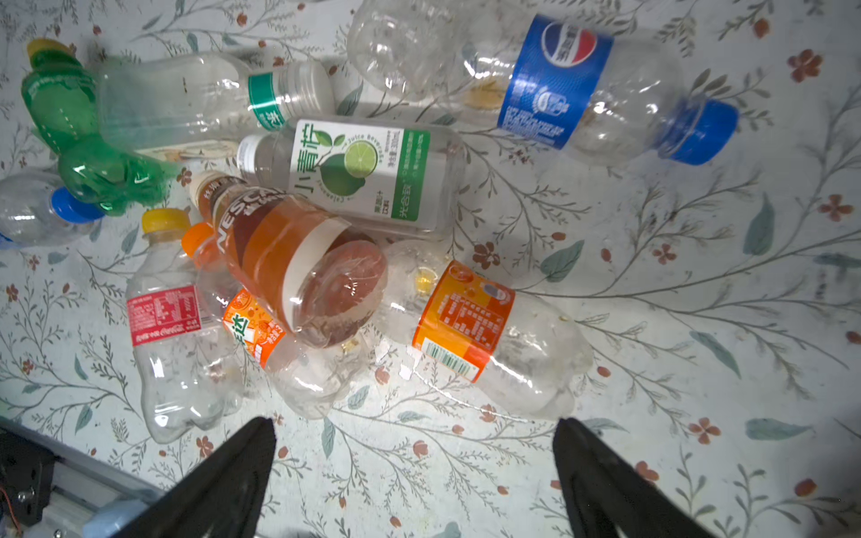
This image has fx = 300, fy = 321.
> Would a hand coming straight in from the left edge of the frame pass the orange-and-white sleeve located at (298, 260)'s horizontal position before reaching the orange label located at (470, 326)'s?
Yes
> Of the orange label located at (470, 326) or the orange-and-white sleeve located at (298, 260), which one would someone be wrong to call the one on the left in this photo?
The orange label
